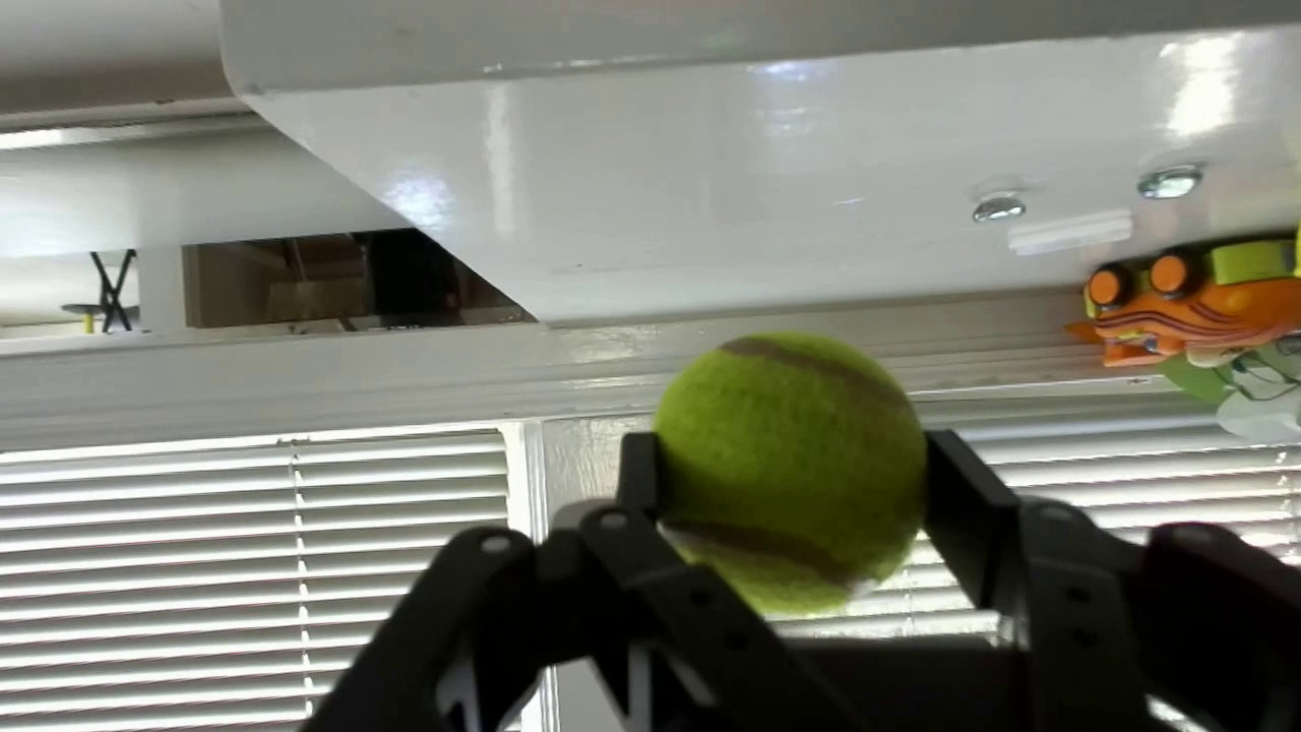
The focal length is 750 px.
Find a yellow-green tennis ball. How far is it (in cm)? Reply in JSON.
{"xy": [793, 440], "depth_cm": 14.0}
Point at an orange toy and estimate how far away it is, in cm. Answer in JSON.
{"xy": [1207, 298], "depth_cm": 43.2}
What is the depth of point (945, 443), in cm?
15.3
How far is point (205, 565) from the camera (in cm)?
62.0
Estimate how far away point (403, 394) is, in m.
0.599
